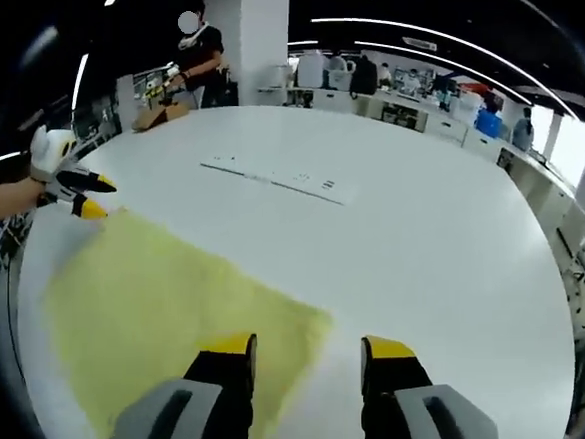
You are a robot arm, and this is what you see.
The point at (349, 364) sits 124 mm from the camera.
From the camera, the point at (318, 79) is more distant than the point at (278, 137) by 1381 mm.
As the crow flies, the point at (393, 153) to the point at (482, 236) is 276 mm.
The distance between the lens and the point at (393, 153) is 425 mm.
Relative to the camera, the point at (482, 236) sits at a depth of 214 mm.
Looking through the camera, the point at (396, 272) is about 185 mm away.
